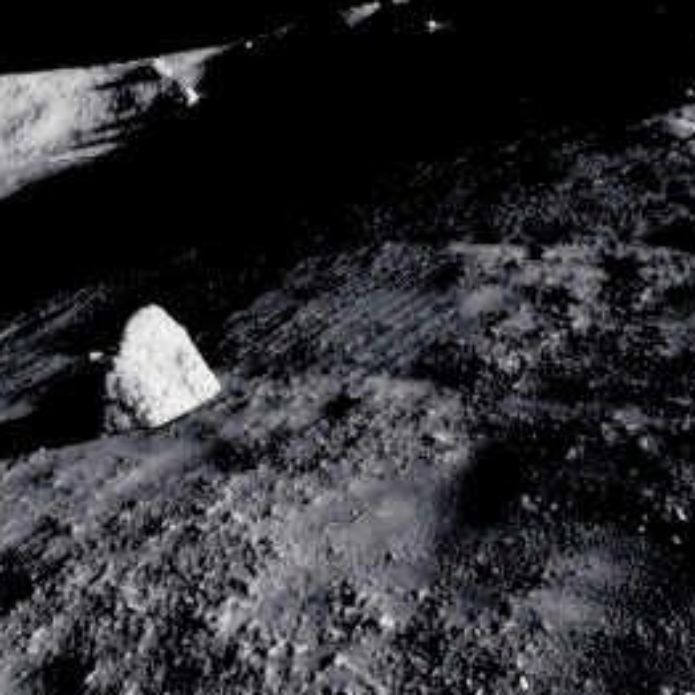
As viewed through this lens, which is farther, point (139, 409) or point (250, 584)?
point (139, 409)

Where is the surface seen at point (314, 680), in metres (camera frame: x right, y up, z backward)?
(-0.15, -1.47, -3.54)

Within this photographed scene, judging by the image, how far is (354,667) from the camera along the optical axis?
359cm

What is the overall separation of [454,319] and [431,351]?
82cm

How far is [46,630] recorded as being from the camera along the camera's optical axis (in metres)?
4.39

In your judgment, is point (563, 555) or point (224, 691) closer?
point (224, 691)

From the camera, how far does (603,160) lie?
1402 cm

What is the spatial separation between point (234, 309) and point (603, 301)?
5905mm

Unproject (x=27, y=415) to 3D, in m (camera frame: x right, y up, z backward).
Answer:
(-3.88, -0.85, -10.00)

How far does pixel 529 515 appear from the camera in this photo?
15.1 ft

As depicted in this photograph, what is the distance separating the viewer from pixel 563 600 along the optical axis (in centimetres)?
371

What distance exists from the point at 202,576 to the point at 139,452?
9.73ft

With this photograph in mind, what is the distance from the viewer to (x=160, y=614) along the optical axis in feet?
14.3

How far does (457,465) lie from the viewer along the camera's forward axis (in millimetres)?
5589

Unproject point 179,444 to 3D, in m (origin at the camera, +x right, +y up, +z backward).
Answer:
(-1.51, -0.89, -7.41)

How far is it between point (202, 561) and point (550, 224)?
27.7 feet

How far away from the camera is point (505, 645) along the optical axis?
3497 millimetres

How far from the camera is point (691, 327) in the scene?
716cm

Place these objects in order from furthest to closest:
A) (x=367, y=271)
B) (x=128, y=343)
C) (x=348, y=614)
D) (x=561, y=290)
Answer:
(x=367, y=271) > (x=561, y=290) > (x=128, y=343) > (x=348, y=614)

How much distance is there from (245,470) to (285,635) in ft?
8.06

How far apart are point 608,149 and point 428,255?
13.9ft

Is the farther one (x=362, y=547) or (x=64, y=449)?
(x=64, y=449)

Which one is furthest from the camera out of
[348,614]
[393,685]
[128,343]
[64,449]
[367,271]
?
[367,271]
